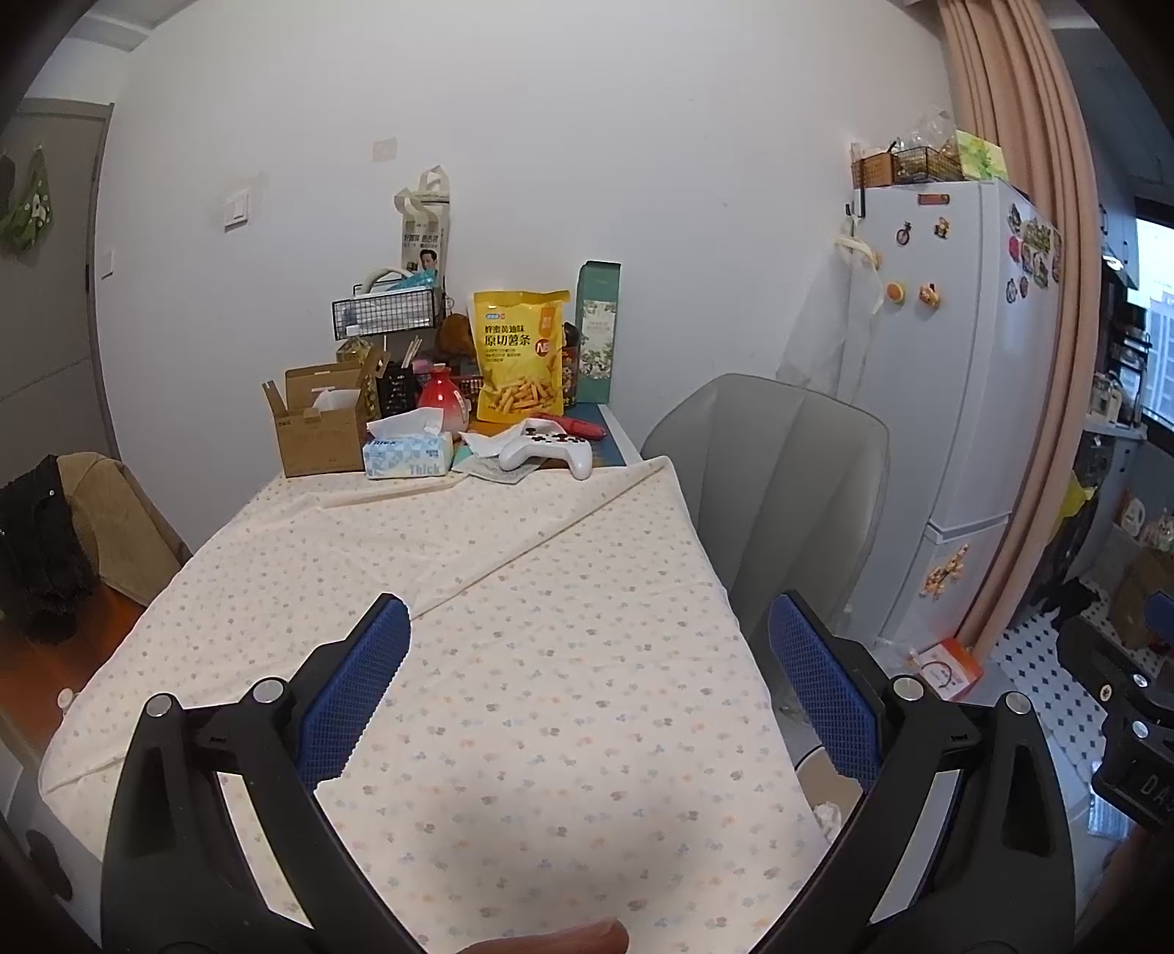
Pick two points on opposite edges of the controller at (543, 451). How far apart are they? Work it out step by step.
Physical size ≈ 14.5 cm
Opposite edges: (505, 447), (592, 458)
Apparent size = sqrt((592 - 505)^2 + (458 - 447)^2) = 88 px
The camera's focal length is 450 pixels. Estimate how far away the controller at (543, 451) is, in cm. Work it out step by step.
Distance from the camera = focal length * physical size / apparent size = 450 * 14.5 / 88 = 74.1 cm
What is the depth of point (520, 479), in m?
0.705
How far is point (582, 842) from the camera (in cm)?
22.1
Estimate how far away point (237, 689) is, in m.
0.283
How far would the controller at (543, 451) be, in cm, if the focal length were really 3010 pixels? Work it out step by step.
Distance from the camera = focal length * physical size / apparent size = 3010 * 14.5 / 88 = 496.0 cm
